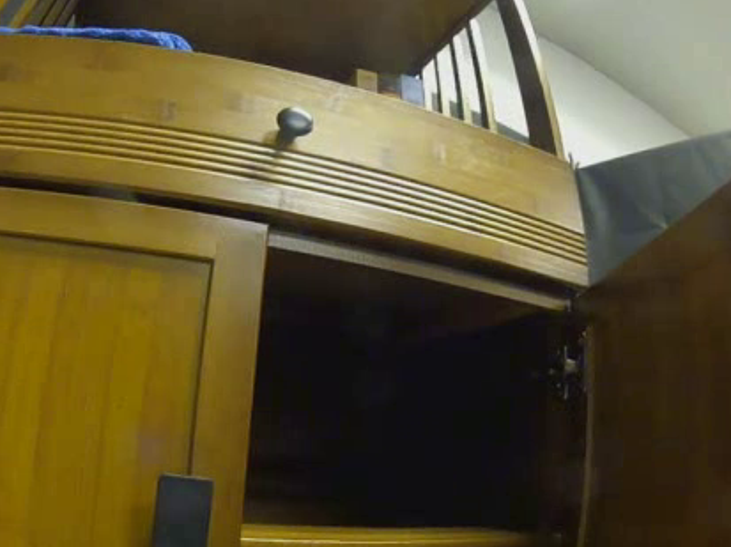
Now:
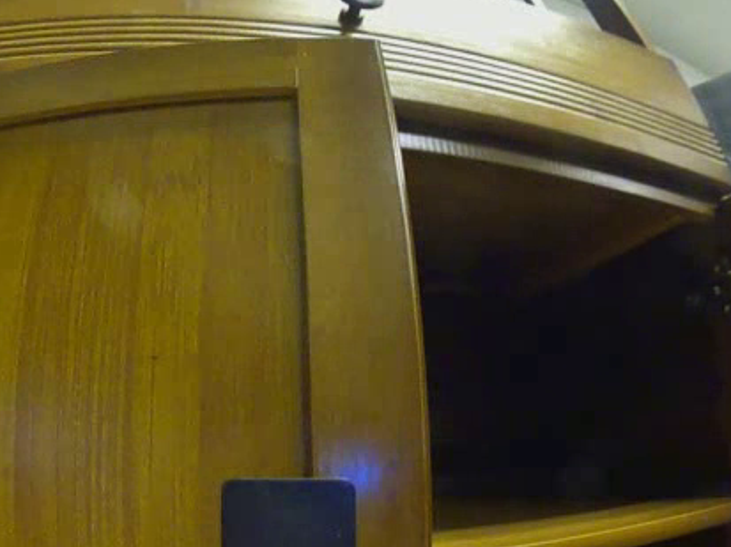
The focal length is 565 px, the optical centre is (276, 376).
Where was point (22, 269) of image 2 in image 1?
[29, 327]
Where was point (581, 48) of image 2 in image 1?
[482, 161]
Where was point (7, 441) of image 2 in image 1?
[11, 439]
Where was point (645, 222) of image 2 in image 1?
[505, 309]
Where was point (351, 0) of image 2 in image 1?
[287, 125]
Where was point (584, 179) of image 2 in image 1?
[447, 280]
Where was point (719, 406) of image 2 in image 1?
[540, 458]
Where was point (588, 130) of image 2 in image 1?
[461, 243]
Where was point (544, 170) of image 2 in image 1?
[413, 272]
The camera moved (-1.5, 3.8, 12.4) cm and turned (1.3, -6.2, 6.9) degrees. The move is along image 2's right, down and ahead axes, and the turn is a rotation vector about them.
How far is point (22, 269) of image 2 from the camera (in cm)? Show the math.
Match in image 1: (29, 327)
Lens distortion: too large to triangulate
Depth ≈ 20.3 cm
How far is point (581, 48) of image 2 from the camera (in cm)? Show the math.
Match in image 1: (482, 161)
Lens distortion: too large to triangulate
Depth ≈ 28.7 cm
